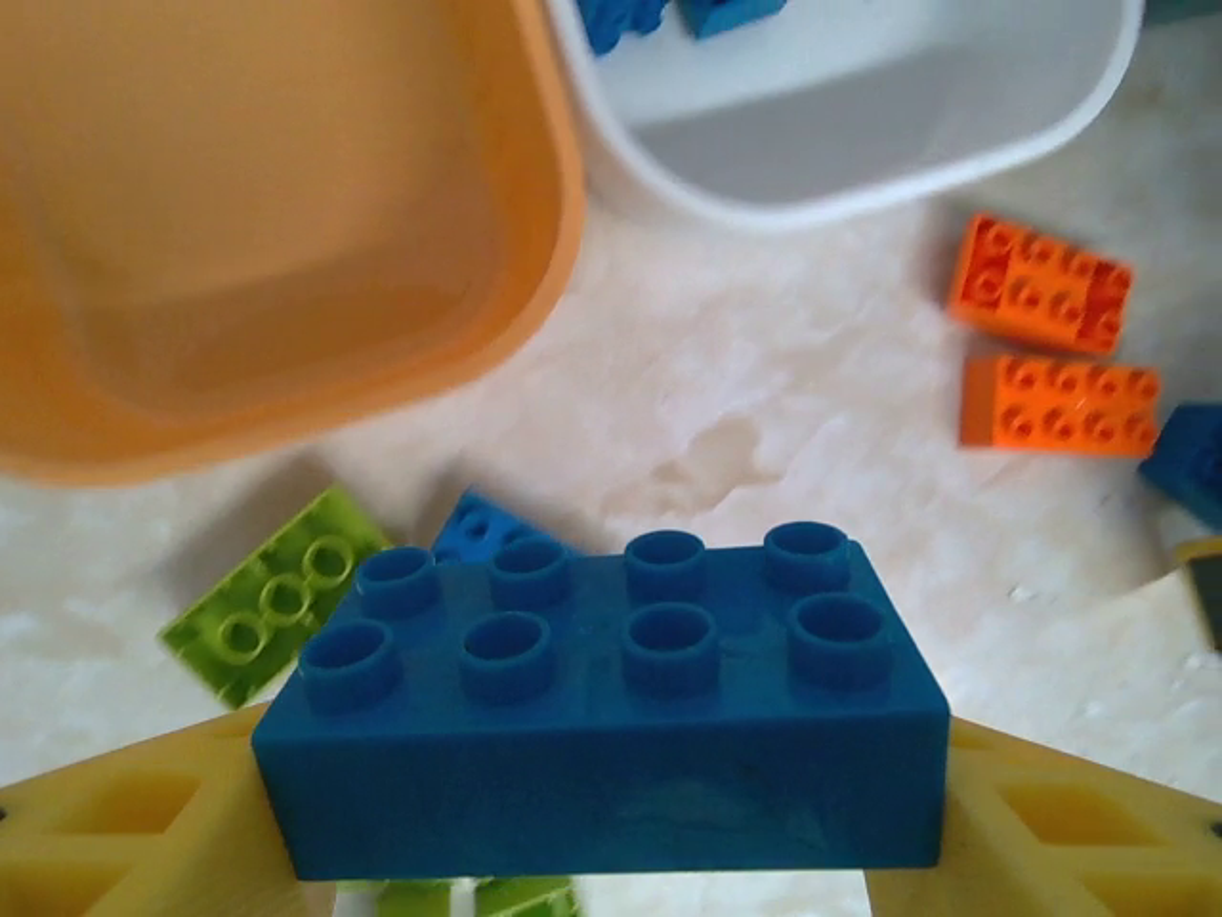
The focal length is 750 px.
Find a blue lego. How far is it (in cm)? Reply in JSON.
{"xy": [663, 705], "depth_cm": 6.8}
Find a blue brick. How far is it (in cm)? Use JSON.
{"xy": [478, 530], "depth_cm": 22.4}
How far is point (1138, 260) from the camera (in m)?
0.281
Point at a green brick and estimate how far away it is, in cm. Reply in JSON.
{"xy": [243, 631], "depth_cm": 21.4}
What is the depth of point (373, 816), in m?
0.072
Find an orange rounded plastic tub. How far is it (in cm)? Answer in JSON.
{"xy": [287, 218], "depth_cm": 22.7}
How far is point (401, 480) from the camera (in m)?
0.238
